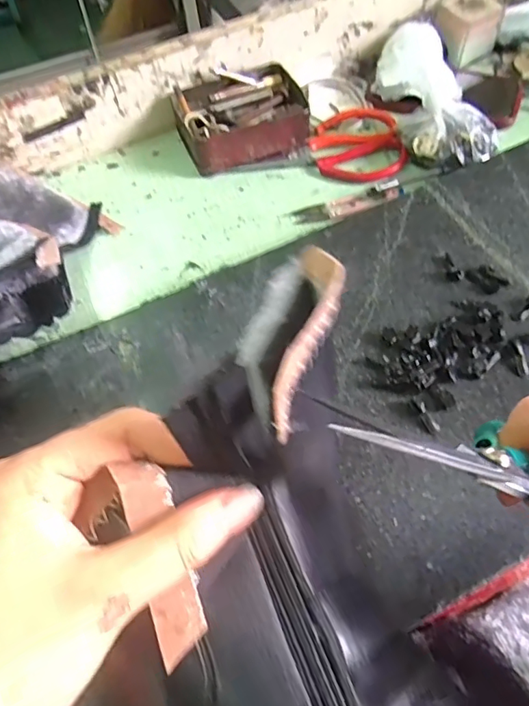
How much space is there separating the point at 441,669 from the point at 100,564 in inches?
5.14

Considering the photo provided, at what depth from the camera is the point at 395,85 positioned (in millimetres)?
546

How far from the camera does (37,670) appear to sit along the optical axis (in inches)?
5.95

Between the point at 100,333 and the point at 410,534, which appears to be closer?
the point at 410,534

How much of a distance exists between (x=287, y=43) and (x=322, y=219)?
212 mm

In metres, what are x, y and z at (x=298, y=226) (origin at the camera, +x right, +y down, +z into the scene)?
(0.032, -0.120, 0.496)

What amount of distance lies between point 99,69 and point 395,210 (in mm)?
313

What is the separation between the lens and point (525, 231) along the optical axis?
44.9 cm

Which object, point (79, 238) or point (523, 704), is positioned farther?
point (79, 238)

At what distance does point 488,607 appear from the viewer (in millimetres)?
351

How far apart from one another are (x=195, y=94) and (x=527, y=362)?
1.372ft

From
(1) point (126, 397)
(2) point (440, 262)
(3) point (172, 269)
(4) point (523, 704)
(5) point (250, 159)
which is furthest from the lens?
(5) point (250, 159)

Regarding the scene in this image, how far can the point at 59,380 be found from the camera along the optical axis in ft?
1.31

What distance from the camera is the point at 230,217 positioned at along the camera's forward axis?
508mm

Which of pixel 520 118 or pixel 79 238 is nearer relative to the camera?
pixel 79 238

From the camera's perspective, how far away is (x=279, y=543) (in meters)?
0.19

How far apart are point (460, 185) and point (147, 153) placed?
0.32 metres

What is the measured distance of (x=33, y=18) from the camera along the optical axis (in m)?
2.33

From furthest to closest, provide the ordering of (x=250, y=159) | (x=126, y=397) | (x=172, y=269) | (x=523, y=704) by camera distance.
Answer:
(x=250, y=159)
(x=172, y=269)
(x=126, y=397)
(x=523, y=704)

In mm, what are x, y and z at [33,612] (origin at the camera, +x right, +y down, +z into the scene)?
(-68, 76, 153)

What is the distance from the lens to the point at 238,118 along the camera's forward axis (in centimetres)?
53.2

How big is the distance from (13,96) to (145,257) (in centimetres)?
19.4

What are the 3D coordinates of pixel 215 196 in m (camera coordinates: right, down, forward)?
(-0.049, -0.156, 0.522)
